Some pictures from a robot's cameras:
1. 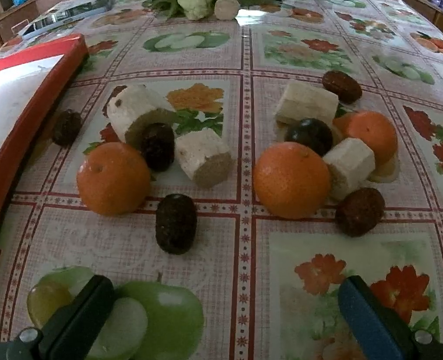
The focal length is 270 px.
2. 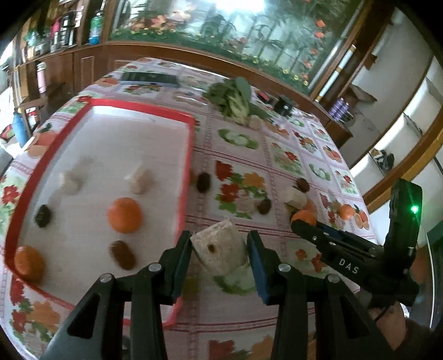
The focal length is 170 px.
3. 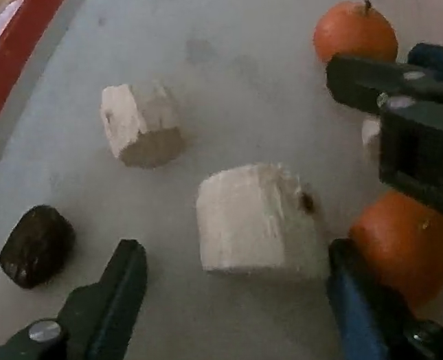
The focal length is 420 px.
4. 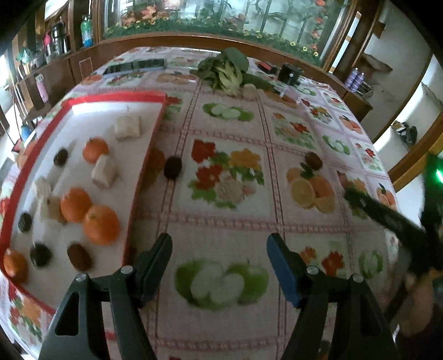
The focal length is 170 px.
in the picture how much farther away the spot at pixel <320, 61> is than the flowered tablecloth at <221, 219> 71.3 centimeters.
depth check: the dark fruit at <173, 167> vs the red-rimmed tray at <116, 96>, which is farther The red-rimmed tray.
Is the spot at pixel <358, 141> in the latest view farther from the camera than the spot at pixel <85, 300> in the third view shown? Yes.
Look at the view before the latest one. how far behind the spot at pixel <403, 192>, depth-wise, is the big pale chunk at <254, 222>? 2.3 centimeters.
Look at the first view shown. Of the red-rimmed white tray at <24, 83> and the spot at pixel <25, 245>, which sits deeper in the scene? The red-rimmed white tray at <24, 83>.
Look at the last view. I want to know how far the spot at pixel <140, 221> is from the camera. 15.0 centimeters.
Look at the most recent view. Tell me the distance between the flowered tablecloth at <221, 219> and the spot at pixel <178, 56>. 48.1 centimeters.
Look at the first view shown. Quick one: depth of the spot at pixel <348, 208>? 11.5 centimeters.
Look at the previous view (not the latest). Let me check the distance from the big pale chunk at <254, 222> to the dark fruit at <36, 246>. 6.4 centimeters.
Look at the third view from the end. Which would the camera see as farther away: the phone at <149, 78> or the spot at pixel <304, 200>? The phone at <149, 78>.
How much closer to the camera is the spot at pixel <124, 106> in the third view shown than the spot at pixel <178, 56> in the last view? 24.9 centimeters.
